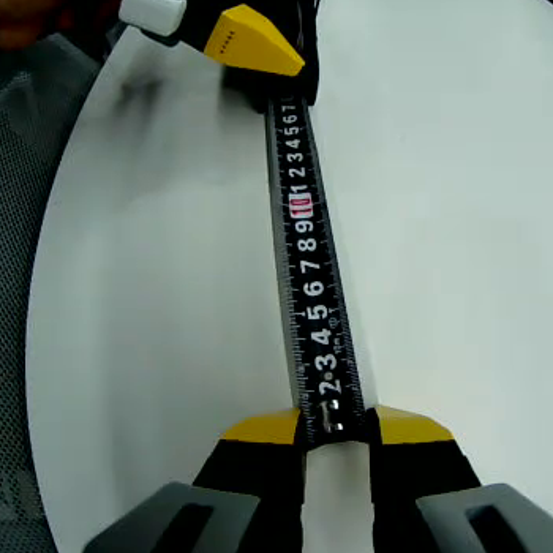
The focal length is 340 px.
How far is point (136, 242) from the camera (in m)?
0.159
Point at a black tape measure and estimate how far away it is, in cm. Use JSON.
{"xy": [316, 326], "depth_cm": 12.5}
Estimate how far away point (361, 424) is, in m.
0.109
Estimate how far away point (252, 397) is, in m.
0.128
